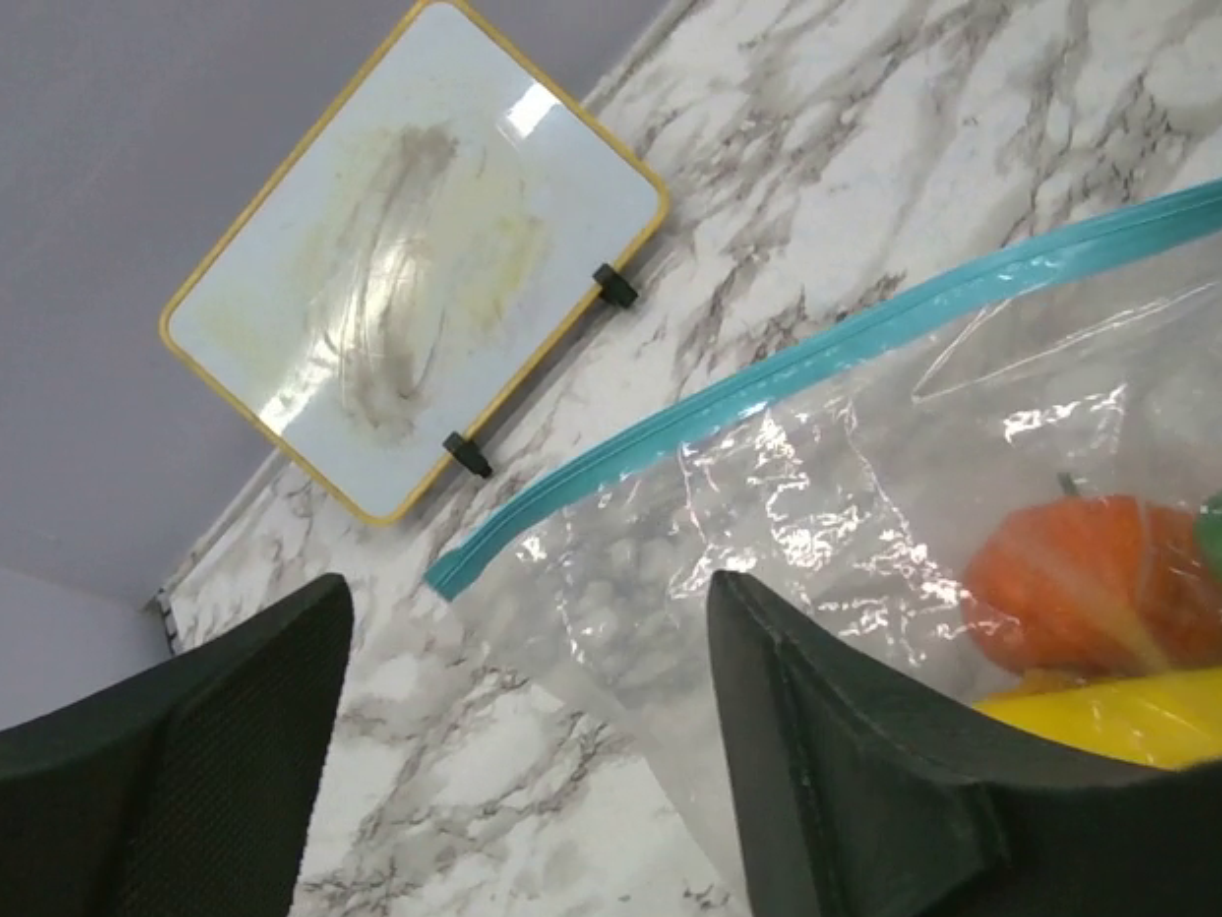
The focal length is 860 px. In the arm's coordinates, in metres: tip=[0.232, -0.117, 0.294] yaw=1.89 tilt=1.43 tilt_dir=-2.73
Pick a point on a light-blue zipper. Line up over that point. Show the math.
Light-blue zipper: pixel (1138, 231)
Spot straight below the gripper: (907, 810)
Gap right in the picture ≈ 0.118 m
Gap up in the picture ≈ 0.090 m
Picture right, in the arm's axes = (cos(yaw), sin(yaw)) = (cos(1.89), sin(1.89)) = (-0.314, 0.949)
Picture up, in the arm's axes = (-sin(yaw), cos(yaw)) = (-0.949, -0.314)
Move = gap right · picture right + gap up · picture up = 0.118 · (-0.314, 0.949) + 0.090 · (-0.949, -0.314) = (-0.122, 0.084) m
New position = tip + move = (0.232, -0.117) + (-0.122, 0.084) = (0.110, -0.033) m
Length of the move = √((-0.122)² + 0.084²) = 0.148 m
Lined up before the move (within 0.02 m)? 0.148 ≥ 0.02, so no
